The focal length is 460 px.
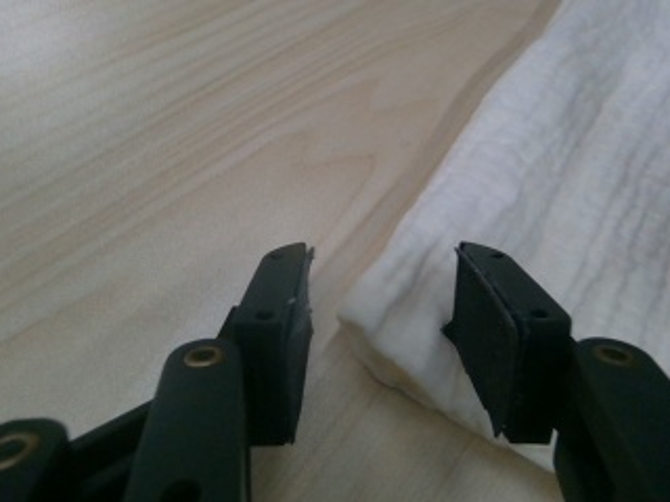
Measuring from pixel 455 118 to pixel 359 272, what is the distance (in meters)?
0.079

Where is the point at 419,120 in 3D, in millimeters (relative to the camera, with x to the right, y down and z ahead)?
(31, -48, 167)

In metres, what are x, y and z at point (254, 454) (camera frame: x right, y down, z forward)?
(-0.019, 0.047, 0.105)

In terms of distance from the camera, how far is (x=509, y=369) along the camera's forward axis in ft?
0.235

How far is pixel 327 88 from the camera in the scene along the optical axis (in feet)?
0.541

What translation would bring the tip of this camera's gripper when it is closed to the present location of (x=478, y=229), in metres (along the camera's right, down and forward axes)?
(0.027, -0.013, 0.007)

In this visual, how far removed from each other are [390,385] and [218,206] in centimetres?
7.0

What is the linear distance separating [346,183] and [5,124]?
0.101 m

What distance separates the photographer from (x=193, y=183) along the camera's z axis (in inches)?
5.29

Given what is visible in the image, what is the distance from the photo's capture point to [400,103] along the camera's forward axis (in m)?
0.170

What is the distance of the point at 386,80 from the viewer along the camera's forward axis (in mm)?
174

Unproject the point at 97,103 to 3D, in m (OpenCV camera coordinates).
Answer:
(-0.073, -0.046, 0.140)

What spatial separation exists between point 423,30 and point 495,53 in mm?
33

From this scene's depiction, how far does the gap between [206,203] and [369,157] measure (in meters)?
0.056

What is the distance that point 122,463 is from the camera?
63mm

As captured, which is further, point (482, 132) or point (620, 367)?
point (482, 132)

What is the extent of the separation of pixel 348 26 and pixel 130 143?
0.101m

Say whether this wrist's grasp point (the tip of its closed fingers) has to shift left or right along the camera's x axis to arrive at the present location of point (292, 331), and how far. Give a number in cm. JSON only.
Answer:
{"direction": "left", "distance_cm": 1.8}

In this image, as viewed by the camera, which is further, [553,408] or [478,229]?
[478,229]

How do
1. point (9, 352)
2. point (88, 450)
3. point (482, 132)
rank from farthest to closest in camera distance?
point (482, 132) > point (9, 352) > point (88, 450)

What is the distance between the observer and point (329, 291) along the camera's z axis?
0.128 m

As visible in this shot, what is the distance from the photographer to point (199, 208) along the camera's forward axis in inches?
5.16

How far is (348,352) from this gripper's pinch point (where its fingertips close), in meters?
0.021

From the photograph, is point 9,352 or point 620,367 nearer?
point 620,367

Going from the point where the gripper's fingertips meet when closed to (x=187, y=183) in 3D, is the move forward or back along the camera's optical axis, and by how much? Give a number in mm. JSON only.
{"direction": "forward", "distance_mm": 21}

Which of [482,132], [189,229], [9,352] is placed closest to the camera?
[9,352]

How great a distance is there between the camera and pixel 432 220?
11.7 cm
